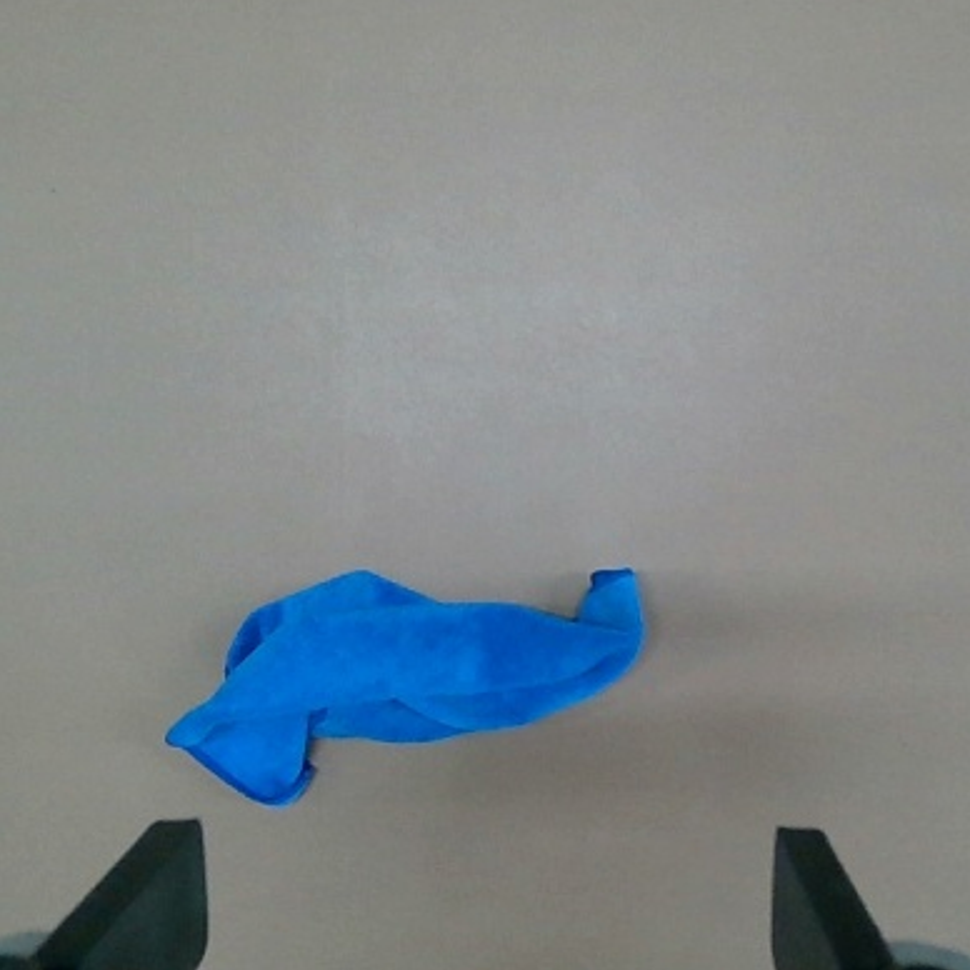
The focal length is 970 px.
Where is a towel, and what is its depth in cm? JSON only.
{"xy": [358, 656], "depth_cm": 54.7}
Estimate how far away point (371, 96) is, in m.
0.553
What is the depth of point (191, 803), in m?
0.577
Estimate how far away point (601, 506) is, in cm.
57.0
